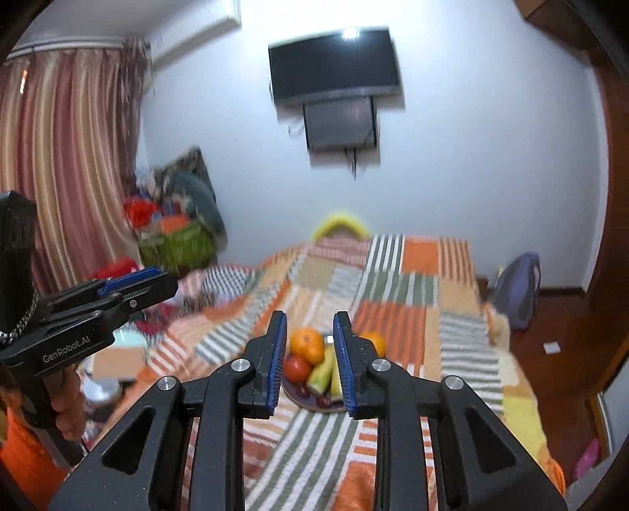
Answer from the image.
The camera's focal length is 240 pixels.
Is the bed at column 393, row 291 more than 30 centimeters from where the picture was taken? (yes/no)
Yes
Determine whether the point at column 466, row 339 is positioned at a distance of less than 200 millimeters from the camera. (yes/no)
No
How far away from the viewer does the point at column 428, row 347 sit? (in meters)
Looks like 0.417 meters.
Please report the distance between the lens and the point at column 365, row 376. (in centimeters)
It's 7.5 centimeters away.
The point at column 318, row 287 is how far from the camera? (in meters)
Looks like 0.646 meters.
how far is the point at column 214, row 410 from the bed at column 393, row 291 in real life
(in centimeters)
About 59.3 centimeters, straight-line.
